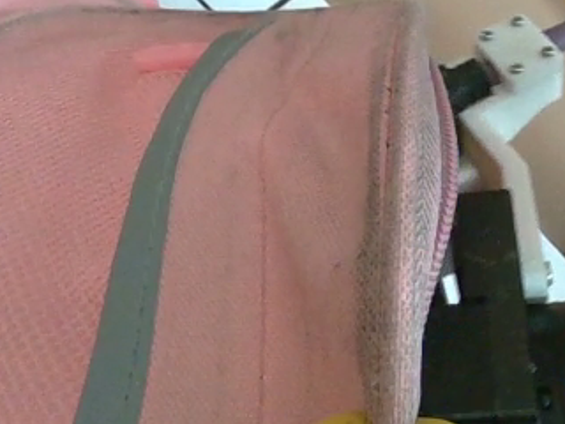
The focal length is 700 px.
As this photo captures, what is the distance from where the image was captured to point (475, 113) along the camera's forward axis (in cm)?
16.0

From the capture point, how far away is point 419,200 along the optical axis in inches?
3.90

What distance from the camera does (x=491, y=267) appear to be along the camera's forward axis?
11.3cm

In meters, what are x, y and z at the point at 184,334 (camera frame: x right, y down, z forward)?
(-0.020, 0.026, 0.150)

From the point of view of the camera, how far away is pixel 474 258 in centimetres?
11.5

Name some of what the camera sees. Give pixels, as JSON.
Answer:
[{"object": "backpack", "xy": [20, 304]}, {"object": "grey strip", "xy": [135, 304]}]

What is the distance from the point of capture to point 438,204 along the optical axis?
0.335ft

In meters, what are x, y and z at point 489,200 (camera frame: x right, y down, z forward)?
(0.037, -0.002, 0.121)

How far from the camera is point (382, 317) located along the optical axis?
0.090m

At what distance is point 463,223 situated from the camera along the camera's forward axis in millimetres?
119

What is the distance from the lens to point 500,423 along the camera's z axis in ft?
0.325
